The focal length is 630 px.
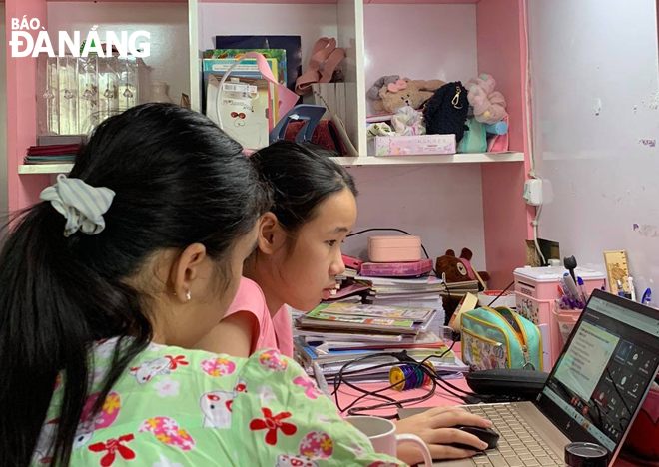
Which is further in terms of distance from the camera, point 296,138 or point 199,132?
point 296,138

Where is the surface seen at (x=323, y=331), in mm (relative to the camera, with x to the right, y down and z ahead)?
(-15, 225, 1449)

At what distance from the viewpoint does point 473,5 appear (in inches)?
75.9

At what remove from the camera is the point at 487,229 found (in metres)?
1.93

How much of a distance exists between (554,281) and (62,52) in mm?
1384

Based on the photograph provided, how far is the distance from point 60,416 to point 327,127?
121cm

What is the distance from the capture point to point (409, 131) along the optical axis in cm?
166

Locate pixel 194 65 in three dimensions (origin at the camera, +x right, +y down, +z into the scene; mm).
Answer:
(-334, -416, 1568)

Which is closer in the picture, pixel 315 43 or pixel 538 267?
pixel 538 267

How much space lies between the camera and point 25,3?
1.62 metres

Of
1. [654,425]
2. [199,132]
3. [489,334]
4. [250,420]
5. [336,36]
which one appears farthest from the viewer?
[336,36]

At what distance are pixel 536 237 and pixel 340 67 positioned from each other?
2.30 ft

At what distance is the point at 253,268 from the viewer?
1.17 m

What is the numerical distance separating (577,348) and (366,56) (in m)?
1.16

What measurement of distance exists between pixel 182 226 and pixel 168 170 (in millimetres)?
55

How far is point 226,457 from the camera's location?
0.47m

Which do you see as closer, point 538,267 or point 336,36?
point 538,267

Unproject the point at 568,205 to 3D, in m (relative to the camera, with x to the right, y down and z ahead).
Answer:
(0.56, -0.07, 1.49)

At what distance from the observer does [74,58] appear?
165 cm

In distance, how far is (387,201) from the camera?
1.93 metres

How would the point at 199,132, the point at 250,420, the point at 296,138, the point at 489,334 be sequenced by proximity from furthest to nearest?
the point at 296,138, the point at 489,334, the point at 199,132, the point at 250,420

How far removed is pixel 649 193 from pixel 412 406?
0.58 metres

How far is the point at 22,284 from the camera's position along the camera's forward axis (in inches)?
22.2
